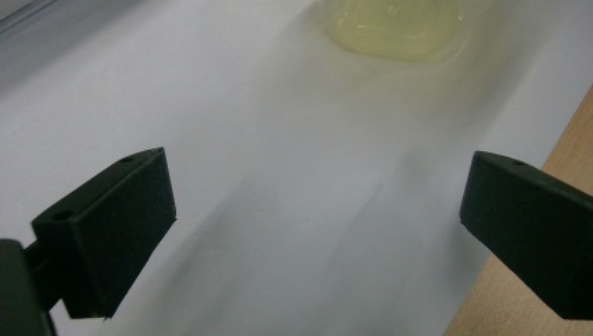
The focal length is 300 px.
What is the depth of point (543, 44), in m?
0.150
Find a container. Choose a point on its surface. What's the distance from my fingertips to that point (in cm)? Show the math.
Where the fingertips would meet: at (323, 173), depth ≈ 11.2 cm
Container: at (395, 28), depth ≈ 15.7 cm
Forward = object depth − fingertip depth = 15.7 − 11.2 = 4.5 cm
Right of the fingertips ≈ 4.1 cm
Down from the fingertips ≈ -7.4 cm
Distance = √(forward² + right² + down²) = √(4.5² + 4.1² + (-7.4)²) = 9.6 cm
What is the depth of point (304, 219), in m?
0.116
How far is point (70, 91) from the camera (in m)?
0.146
